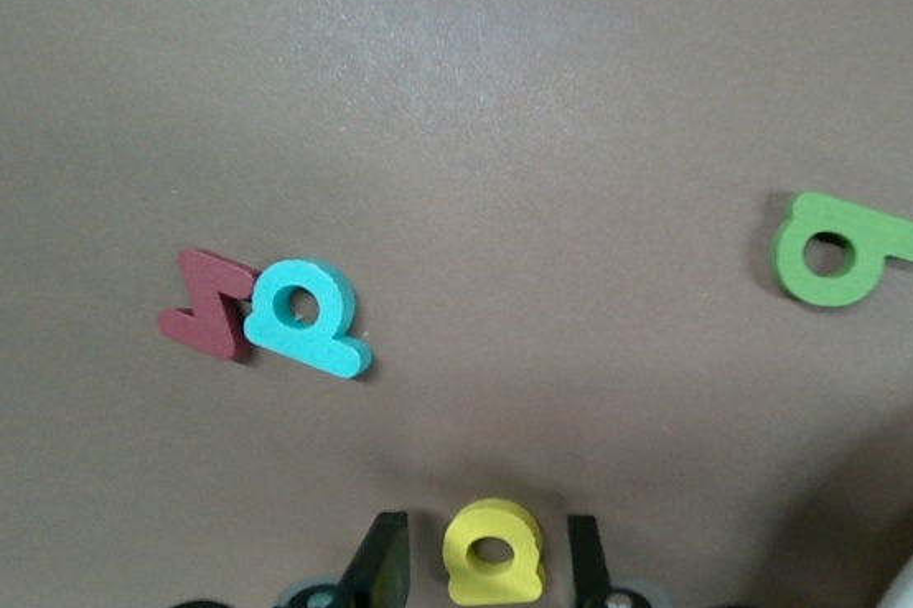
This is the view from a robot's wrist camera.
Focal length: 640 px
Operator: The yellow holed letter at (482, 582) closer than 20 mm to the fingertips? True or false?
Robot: True
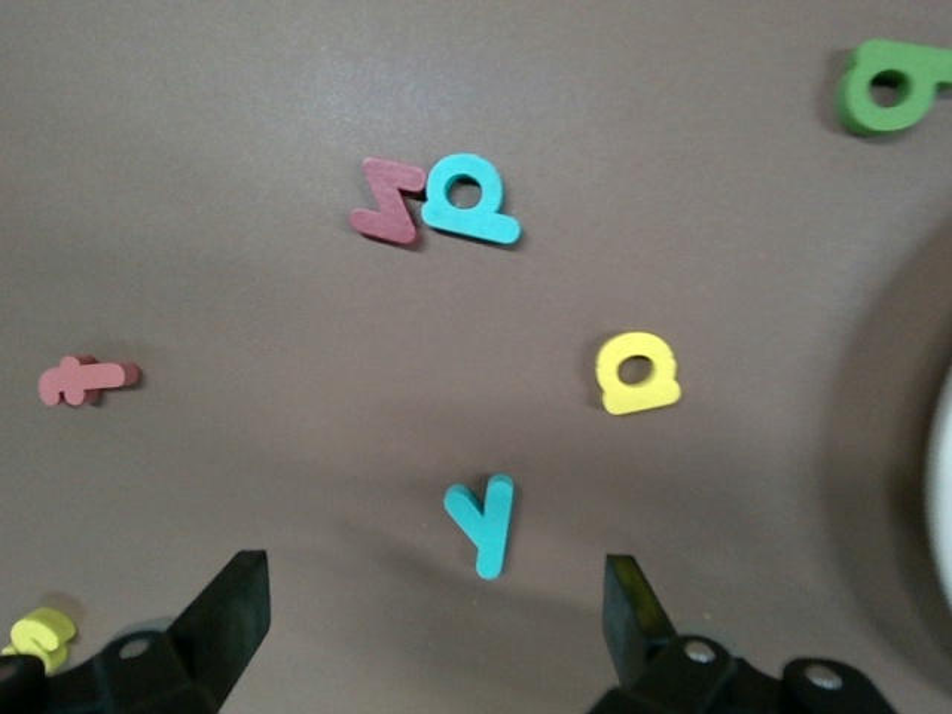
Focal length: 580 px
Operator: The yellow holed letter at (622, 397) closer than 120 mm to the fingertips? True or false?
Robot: True
